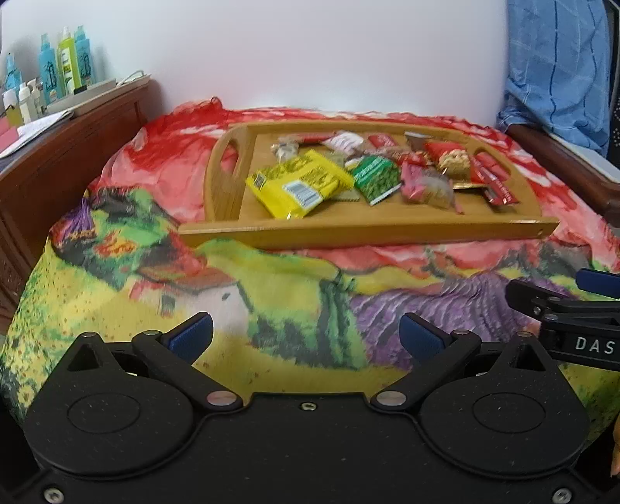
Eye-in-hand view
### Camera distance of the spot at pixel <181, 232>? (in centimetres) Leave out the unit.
20.6

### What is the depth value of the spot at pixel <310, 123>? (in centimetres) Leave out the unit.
39.3

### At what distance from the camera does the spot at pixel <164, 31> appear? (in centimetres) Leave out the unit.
49.5

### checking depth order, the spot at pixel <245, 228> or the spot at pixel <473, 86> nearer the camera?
spot at pixel <245, 228>

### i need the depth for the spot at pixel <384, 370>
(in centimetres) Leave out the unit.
16.1

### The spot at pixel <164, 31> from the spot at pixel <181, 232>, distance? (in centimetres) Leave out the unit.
63.7

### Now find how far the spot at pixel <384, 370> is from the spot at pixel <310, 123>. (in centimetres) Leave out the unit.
34.6

